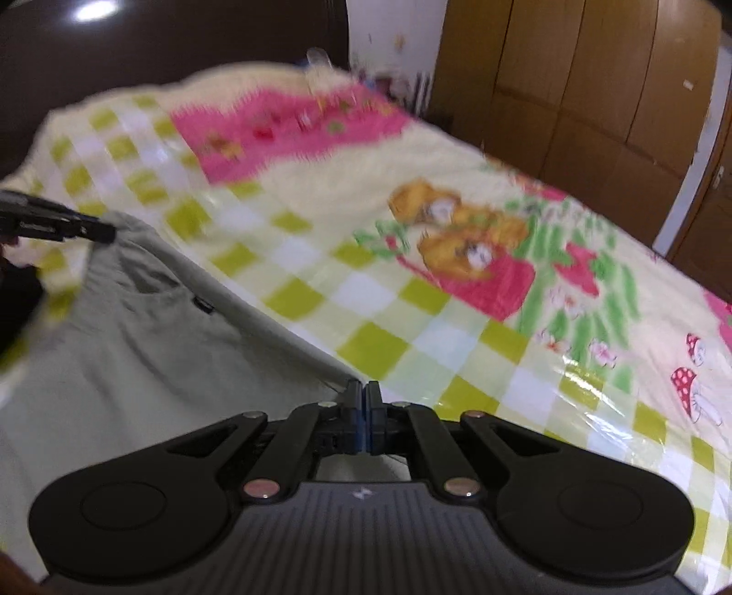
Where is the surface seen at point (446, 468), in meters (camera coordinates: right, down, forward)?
(0.017, 0.031, 0.061)

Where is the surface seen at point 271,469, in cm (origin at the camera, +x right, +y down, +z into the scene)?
(-1.7, 3.2, 6.1)

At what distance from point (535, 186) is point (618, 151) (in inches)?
44.03

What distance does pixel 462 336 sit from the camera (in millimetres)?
371

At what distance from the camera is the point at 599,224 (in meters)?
0.767

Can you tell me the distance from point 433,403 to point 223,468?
0.270 m

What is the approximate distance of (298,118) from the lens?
77.4 cm

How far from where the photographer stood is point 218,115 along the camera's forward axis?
640 mm

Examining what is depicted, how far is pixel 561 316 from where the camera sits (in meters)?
0.407

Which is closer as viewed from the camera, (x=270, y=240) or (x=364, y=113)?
(x=270, y=240)

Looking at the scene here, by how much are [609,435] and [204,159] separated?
2.600 ft

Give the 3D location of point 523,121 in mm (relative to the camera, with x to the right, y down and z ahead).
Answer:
(957, -1085, 1594)

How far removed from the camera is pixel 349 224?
0.522 meters

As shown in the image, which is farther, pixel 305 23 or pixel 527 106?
pixel 527 106

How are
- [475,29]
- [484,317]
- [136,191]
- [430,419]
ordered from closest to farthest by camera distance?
[430,419] → [484,317] → [136,191] → [475,29]

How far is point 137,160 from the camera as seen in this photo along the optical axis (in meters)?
0.509

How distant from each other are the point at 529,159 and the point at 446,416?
1941 mm

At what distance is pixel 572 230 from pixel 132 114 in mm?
998

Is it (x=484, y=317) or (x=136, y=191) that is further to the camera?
(x=136, y=191)

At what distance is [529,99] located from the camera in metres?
1.496

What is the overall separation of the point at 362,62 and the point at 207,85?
84.7cm

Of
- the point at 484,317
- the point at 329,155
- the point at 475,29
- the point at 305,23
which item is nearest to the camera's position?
the point at 484,317

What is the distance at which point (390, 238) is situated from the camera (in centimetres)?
50.8
